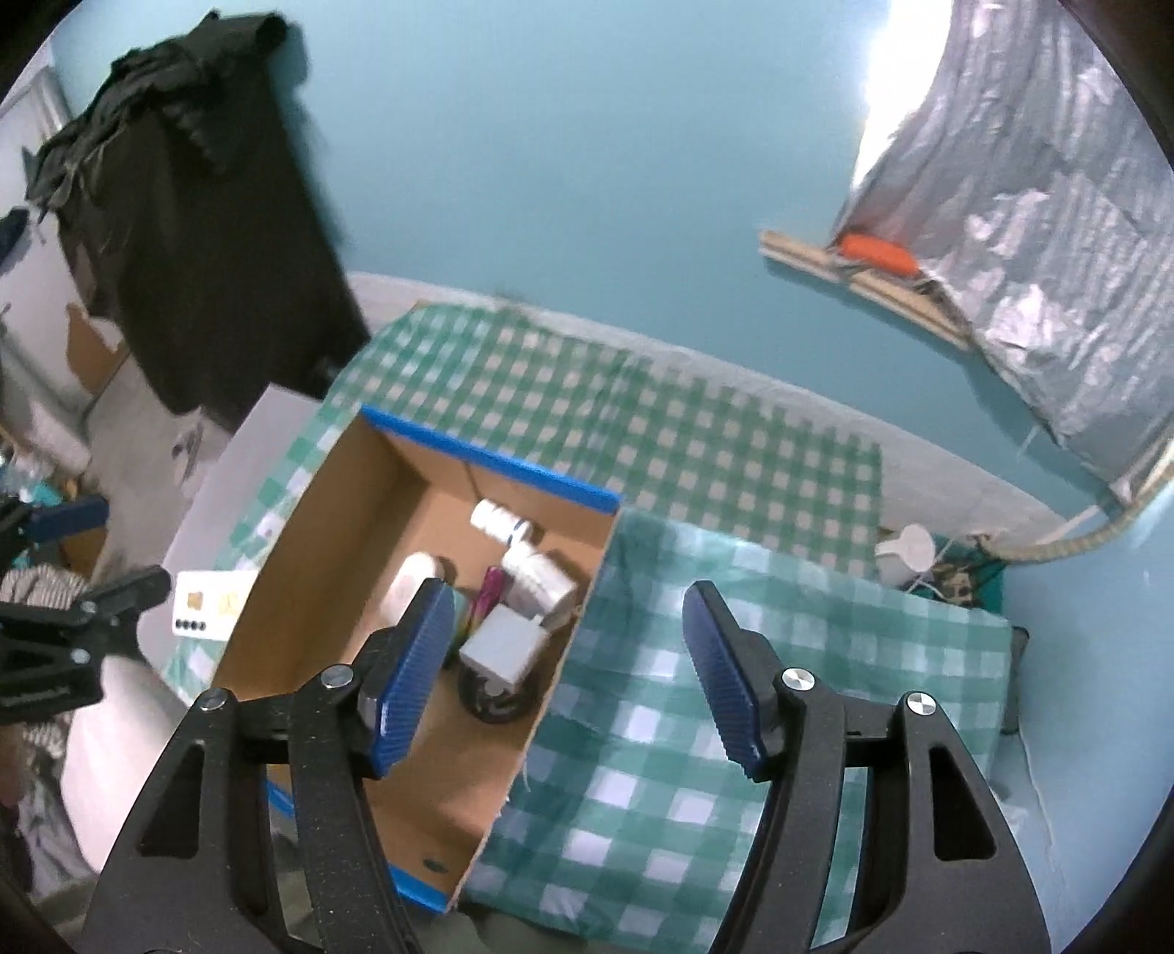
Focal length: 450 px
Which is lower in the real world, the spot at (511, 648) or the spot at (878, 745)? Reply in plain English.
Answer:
It's the spot at (511, 648).
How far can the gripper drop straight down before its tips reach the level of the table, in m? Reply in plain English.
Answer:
The tips are 0.254 m up.
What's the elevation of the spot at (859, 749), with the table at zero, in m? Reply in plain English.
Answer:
Its height is 0.306 m.
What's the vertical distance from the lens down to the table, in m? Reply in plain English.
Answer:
The camera is at 0.385 m.
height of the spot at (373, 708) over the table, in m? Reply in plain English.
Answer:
Its height is 0.306 m.
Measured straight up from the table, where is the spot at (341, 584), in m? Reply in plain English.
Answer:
It's 0.000 m up.
